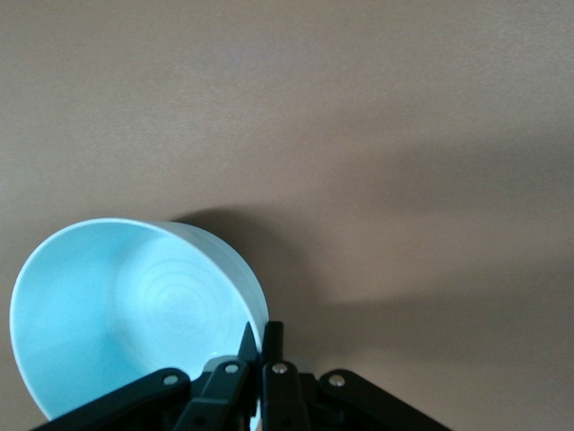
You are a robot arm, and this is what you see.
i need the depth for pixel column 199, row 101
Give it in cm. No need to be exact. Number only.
16
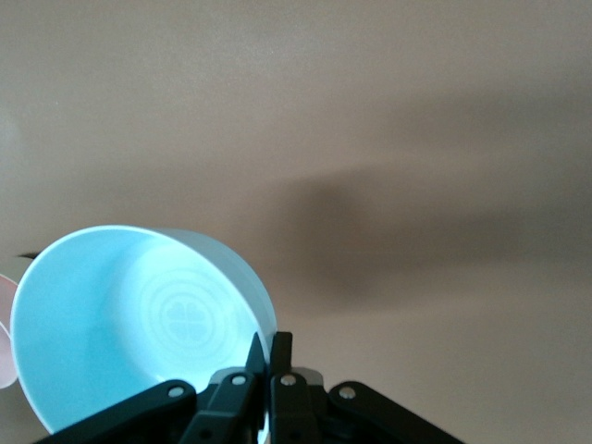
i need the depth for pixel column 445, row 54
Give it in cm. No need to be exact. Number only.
23
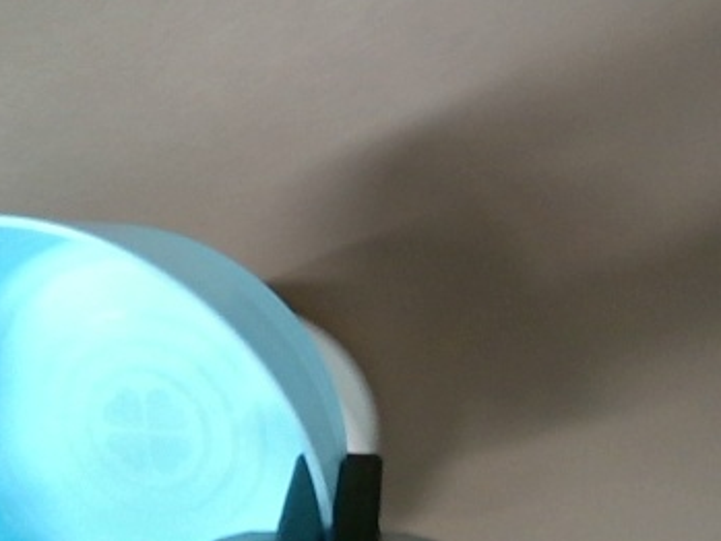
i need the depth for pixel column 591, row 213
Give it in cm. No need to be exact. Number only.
27
